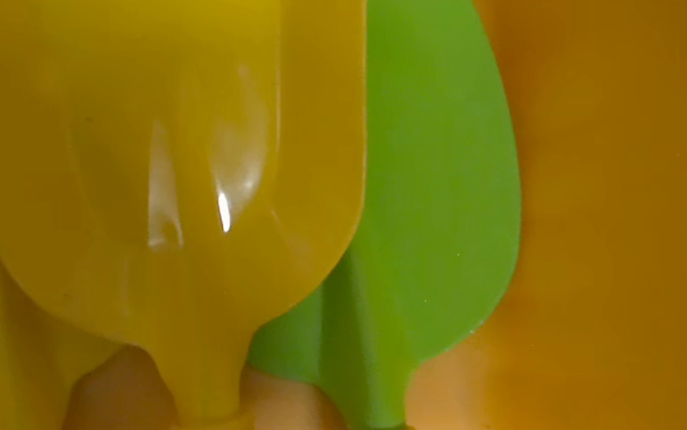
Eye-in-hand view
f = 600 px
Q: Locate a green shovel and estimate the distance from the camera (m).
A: x=433, y=164, 0.123 meters
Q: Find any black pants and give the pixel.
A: I don't see any black pants in this image.
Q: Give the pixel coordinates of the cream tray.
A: I can't answer that: there isn't a cream tray in the photo.
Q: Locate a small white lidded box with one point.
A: I don't see the small white lidded box anywhere in the frame.
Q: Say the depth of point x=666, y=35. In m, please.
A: About 0.104 meters from the camera.
